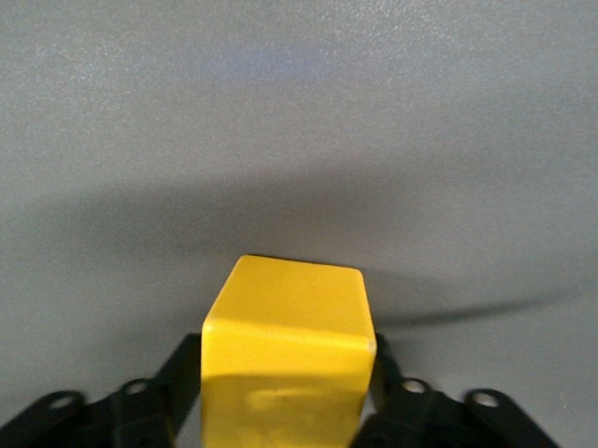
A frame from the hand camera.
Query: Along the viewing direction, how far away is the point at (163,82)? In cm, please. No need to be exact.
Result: 13cm
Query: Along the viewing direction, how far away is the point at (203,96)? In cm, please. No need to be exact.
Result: 13cm
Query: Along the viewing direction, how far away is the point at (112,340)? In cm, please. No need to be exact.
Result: 16cm
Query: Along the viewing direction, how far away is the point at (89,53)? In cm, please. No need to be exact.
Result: 13cm
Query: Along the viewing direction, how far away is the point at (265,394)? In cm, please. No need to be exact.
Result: 10cm
